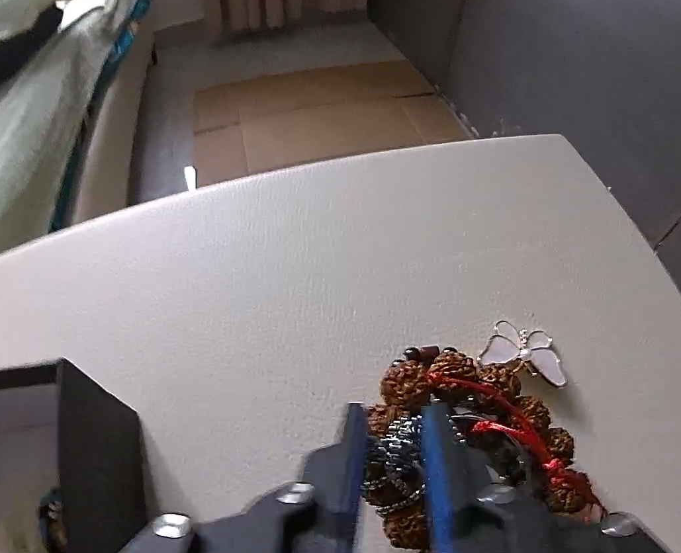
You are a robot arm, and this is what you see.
Camera distance of the point at (455, 53)? A rough figure will do.
92 cm
How far away does the white butterfly brooch at (525, 353) sit from the point where this was shot? A rough figure will do.
15 cm
Work out how far the open black box at (98, 446) is from the camera's viewpoint. A rough figure will do.
11 cm
need distance the point at (574, 279) to the dark wall at (654, 49)
A rough figure will do.
51 cm
What is the distance between the camera and the white table at (270, 274)? A rough figure will do.
19 cm
Does the point at (304, 49) lie beyond 80 cm of the camera? True or false?
True
